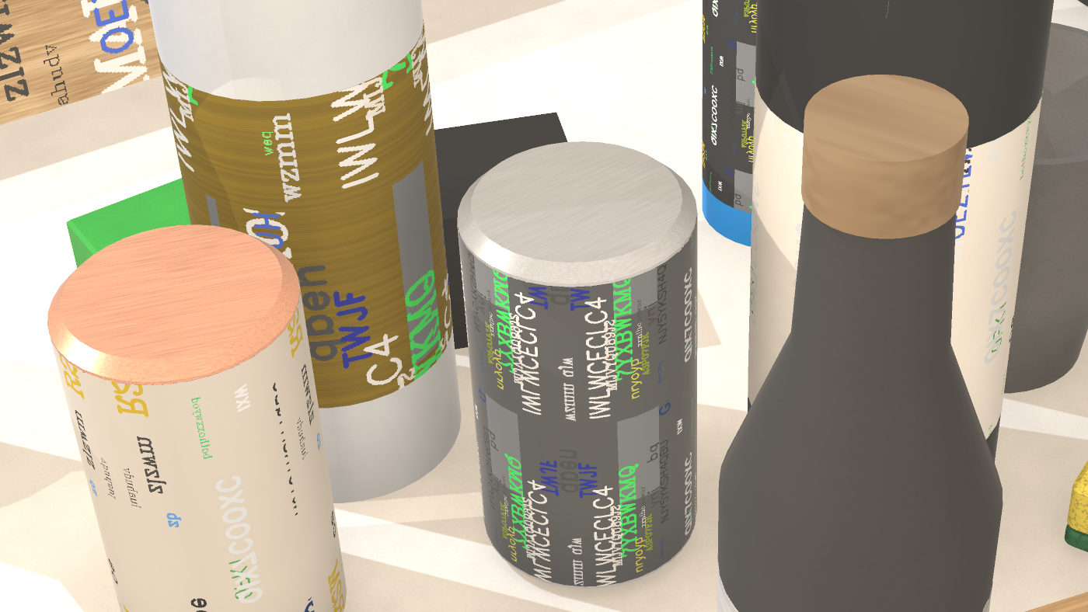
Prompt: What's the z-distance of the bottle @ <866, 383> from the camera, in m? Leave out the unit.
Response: 0.381

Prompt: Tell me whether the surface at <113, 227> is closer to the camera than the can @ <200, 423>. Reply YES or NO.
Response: NO

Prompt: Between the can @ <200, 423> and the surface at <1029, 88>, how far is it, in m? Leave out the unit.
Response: 0.228

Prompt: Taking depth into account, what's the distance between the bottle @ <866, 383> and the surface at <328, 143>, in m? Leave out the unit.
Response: 0.211

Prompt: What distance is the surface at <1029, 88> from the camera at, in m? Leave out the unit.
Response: 0.500

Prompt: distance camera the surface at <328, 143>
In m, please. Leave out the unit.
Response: 0.541

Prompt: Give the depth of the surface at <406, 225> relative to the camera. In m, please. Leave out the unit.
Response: 0.573

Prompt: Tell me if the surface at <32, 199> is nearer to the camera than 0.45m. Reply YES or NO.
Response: NO

